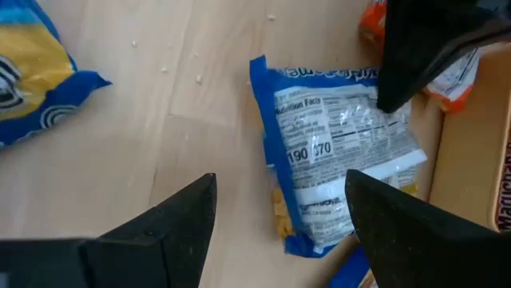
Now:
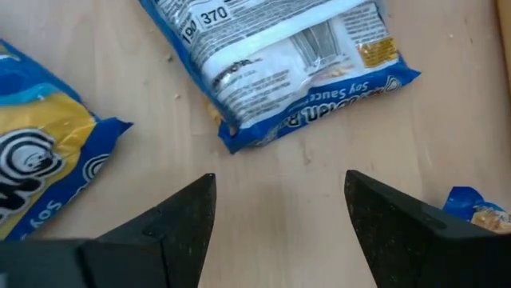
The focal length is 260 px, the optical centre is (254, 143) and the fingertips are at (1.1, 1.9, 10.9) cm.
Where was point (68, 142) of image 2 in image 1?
[36, 82]
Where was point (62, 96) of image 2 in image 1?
[42, 29]
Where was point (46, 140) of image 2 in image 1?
[12, 72]
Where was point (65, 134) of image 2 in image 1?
[35, 72]
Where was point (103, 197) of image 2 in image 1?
[57, 147]
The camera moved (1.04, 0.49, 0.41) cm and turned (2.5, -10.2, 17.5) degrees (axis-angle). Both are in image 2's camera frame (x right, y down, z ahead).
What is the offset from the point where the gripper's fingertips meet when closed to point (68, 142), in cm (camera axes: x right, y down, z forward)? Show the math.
In image 1: (36, 82)
Lens distortion: small
Without the rotation = (36, 82) rotated by (-2.5, 10.2, -17.5) degrees = (100, 154)
Disparity in x = 100 - 68 = 32 px
Pixels from centre = 100 - 254 = -154 px
Depth = (focal length * move right - pixels from centre * move ahead) / disparity = (260 * 1.04 - (-154) * 0.41) / 32 = (270.4 - (-63.14)) / 32 = 333.54 / 32 = 10.4 cm
Right of the camera ~ -7.6 cm
Down from the camera ~ -0.1 cm
Offset = (right, down, depth) - fingertips = (-7.6, -0.1, 10.4) - (1.1, 1.9, 10.9) = (-8.7, -2.0, -0.5) cm
Between the fingers? no
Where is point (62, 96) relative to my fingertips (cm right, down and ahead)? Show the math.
In image 1: (42, 29)
Lens distortion: small
Without the rotation = (42, 29) rotated by (-2.5, 10.2, -17.5) degrees = (93, 108)
Disparity in x = 93 - 62 = 31 px
Pixels from centre = 93 - 254 = -161 px
Depth = (focal length * move right - pixels from centre * move ahead) / disparity = (260 * 1.04 - (-161) * 0.41) / 31 = (270.4 - (-66.01)) / 31 = 336.41 / 31 = 10.9 cm
Right of the camera = (x - centre x) * depth / focal length = (62 - 254) * 10.9 / 260 = -8.0 cm
Down from the camera = (y - centre y) * depth / focal length = (96 - 143) * 10.9 / 260 = -2.0 cm
Offset = (right, down, depth) - fingertips = (-8.0, -2.0, 10.9) - (1.1, 1.9, 10.9) = (-9.1, -3.9, 0.0) cm
Between the fingers? no
